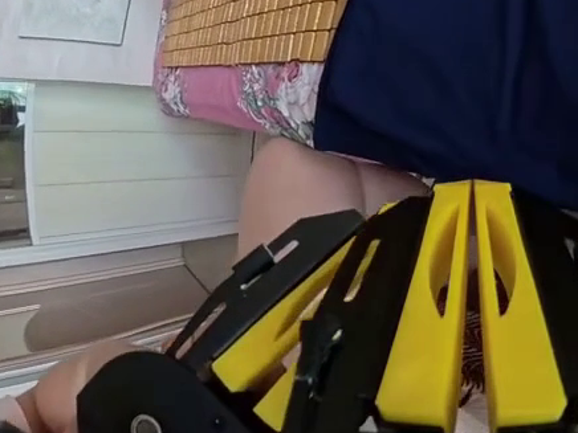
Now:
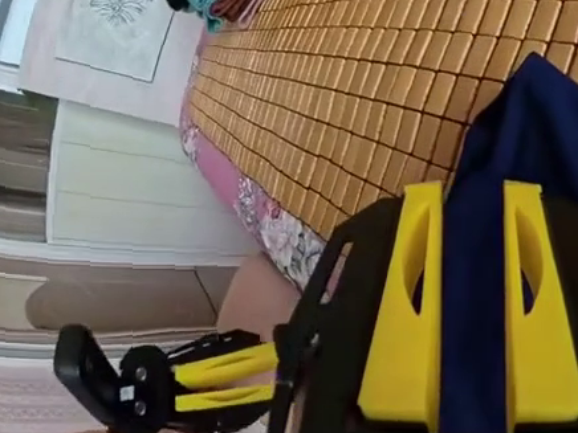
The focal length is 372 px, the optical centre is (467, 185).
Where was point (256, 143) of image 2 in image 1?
[258, 29]
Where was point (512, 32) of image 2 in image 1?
out of view
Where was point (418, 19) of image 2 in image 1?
out of view
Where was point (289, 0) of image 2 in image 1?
out of view
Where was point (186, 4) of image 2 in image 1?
out of view
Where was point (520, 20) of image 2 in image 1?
out of view
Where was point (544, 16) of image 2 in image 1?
out of view
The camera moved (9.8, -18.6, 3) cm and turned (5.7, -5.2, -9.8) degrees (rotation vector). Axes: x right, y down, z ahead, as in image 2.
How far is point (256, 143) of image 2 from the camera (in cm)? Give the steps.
Same point in image 1: (258, 29)
Lens distortion: too large to triangulate
Depth by eye ≈ 56.6 cm
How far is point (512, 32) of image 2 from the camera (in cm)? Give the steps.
Same point in image 1: out of view, so can't triangulate
Depth by eye ≈ 31.1 cm
